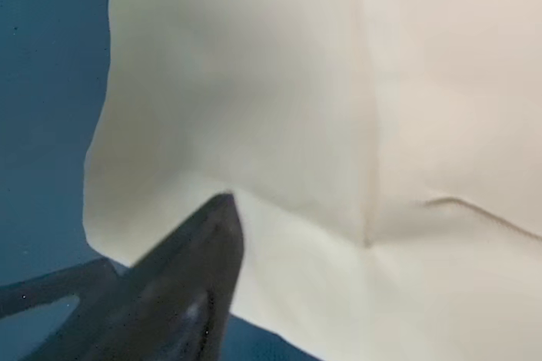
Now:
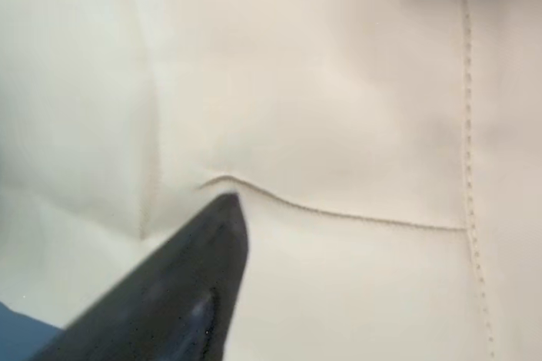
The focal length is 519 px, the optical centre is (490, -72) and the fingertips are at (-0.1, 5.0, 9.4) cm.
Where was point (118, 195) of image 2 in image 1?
[336, 201]
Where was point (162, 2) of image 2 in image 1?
[395, 37]
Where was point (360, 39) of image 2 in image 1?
out of view
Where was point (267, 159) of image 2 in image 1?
[501, 187]
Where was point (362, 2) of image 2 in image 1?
out of view
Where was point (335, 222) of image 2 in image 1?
out of view
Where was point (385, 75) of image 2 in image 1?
out of view
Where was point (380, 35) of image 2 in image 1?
out of view
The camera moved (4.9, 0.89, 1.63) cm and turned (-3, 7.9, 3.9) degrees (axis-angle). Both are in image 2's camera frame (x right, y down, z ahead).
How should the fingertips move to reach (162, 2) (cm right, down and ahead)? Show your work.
Same point in image 1: (395, 37)
Lens distortion: small
Corrected for the turn = (395, 37) rotated by (3, -7.9, -3.9) degrees = (327, 21)
Disparity in x = 327 - 162 = 165 px
Pixels from centre = 327 - 490 = -163 px
Depth = (focal length × move right - pixels from centre × move ahead) / disparity = (519 × 4.9 - (-163) × 1.63) / 165 = (2543.1 - (-265.69)) / 165 = 2808.79 / 165 = 17.0 cm
Right of the camera = (x - centre x) × depth / focal length = (162 - 490) × 17.0 / 519 = -10.7 cm
Down from the camera = (y - centre y) × depth / focal length = (2 - (-72)) × 17.0 / 519 = 2.4 cm
Offset = (right, down, depth) - fingertips = (-10.7, 2.4, 17.0) - (-0.1, 5.0, 9.4) = (-10.6, -2.6, 7.6) cm
Between the fingers? no
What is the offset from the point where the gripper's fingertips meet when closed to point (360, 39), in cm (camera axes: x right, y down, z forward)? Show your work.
Same point in image 1: out of view, so can't triangulate
Estimated depth ≈ 14.4 cm
Right of the camera ≈ -3.6 cm
Down from the camera ≈ 2.9 cm
Offset = (right, down, depth) - fingertips = (-3.6, 2.9, 14.4) - (-0.1, 5.0, 9.4) = (-3.5, -2.1, 5.0) cm
Between the fingers? no
